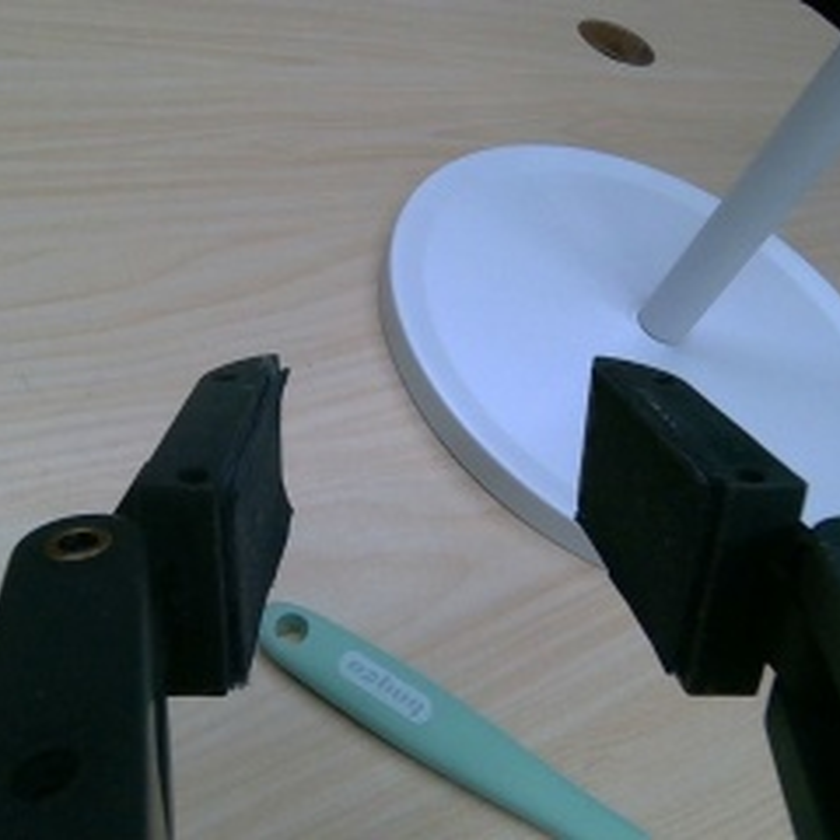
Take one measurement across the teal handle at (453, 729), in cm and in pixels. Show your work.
Physical size: about 1.7 cm
Edge pixels: (427, 769), (468, 708)
Size in pixels = sqrt((468 - 427)^2 + (769 - 708)^2) = 73 px
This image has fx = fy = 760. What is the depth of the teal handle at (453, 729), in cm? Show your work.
Distance from the camera = focal length * physical size / size in pixels = 760 * 1.7 / 73 = 17.7 cm
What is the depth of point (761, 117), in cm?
44.3
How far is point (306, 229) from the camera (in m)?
0.278
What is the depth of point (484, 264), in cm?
27.6
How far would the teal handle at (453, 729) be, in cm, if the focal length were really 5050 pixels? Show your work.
Distance from the camera = focal length * physical size / size in pixels = 5050 * 1.7 / 73 = 117.6 cm
